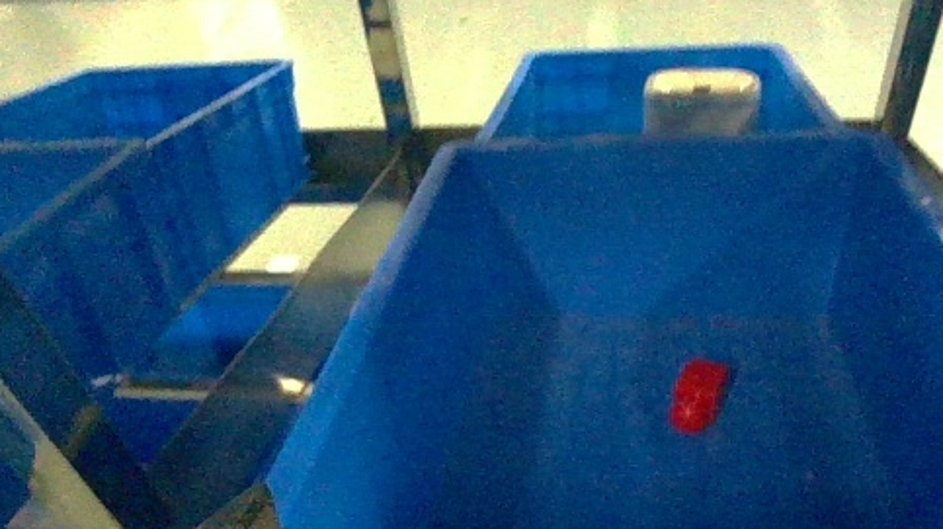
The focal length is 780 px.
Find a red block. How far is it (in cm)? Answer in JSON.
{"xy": [699, 395], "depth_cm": 58.1}
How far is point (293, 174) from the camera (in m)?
1.087
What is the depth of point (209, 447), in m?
0.569
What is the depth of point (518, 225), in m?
0.686
